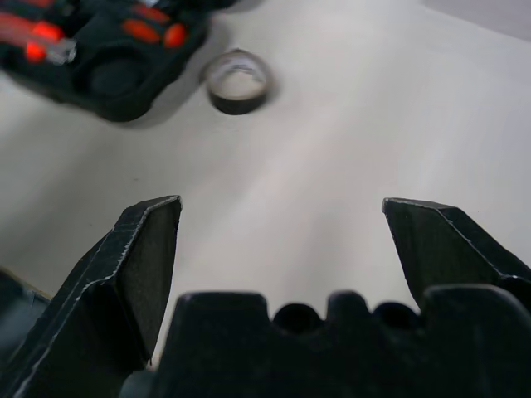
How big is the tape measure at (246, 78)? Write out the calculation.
Physical span: about 5.2 cm
Endpoints: (208, 93), (269, 70)
Apparent span = sqrt((269 - 208)^2 + (93 - 70)^2) = 65 px
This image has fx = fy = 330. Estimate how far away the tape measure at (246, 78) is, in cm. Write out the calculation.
Distance from the camera = focal length * physical span / apparent span = 330 * 5.2 / 65 = 26.4 cm
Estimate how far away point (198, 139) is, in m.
0.235
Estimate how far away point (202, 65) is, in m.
0.261
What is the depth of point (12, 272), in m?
0.197
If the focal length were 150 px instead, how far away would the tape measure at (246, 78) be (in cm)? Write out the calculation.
Distance from the camera = focal length * physical span / apparent span = 150 * 5.2 / 65 = 12.0 cm
